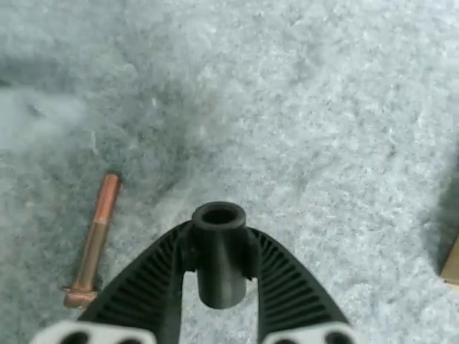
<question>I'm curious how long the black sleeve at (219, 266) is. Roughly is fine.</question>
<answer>0.04 m</answer>
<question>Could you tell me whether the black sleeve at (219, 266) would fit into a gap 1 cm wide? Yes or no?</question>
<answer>no</answer>
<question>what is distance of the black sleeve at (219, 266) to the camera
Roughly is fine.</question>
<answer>0.11 m</answer>
